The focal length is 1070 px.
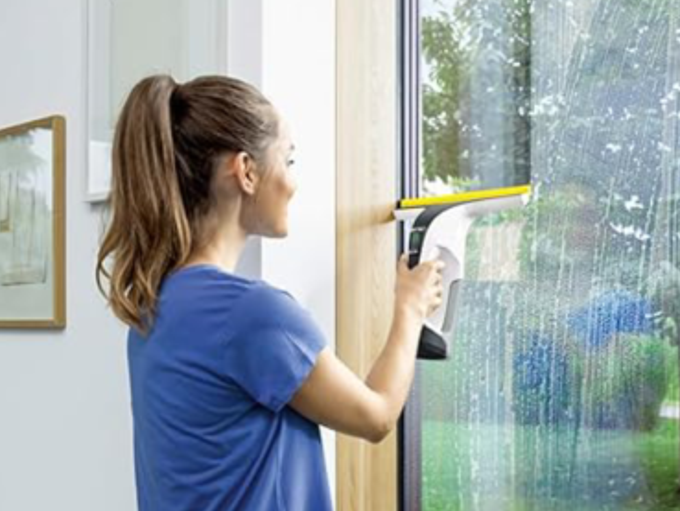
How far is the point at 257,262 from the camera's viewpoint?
4.43ft

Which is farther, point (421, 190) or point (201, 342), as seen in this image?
point (421, 190)

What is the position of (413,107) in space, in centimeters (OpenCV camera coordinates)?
(10, -20, 147)

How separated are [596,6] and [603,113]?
13 cm

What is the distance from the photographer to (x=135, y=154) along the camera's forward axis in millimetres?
1194

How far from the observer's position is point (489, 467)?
1378 millimetres

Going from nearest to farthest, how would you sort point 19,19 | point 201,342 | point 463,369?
point 201,342
point 463,369
point 19,19

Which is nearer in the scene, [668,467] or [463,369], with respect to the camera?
[668,467]

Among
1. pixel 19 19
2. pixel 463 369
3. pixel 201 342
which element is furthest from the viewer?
pixel 19 19

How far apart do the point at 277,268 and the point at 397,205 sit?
7.8 inches

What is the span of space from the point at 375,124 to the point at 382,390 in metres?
0.43

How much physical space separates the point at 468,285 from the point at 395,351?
0.23 m

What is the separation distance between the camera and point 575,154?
4.21 ft

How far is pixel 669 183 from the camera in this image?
46.9 inches

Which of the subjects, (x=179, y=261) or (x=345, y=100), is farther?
(x=345, y=100)

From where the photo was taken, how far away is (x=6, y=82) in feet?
6.05

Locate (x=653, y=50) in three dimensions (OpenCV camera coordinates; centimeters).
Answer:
(36, -23, 121)

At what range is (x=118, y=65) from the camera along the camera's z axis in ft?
5.20

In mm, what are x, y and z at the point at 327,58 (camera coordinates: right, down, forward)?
(-17, -262, 1427)

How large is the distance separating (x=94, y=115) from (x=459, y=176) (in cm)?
58

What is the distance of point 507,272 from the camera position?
4.45ft

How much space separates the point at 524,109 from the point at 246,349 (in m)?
0.49

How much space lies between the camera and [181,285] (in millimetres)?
1167
